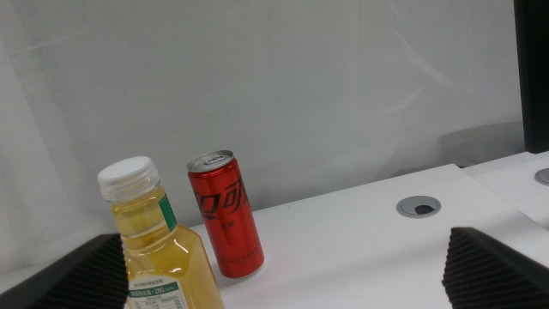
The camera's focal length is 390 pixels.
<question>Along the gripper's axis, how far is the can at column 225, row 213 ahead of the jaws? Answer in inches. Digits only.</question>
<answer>11.0</answer>
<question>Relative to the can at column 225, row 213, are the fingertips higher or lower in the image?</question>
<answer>Lower</answer>
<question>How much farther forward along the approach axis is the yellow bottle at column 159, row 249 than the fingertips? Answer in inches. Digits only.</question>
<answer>5.7</answer>
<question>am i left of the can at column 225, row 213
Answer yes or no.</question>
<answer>No</answer>
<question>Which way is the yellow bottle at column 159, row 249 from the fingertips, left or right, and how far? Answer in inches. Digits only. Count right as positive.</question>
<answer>-3.6</answer>
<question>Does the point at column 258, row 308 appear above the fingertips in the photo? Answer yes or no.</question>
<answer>No</answer>
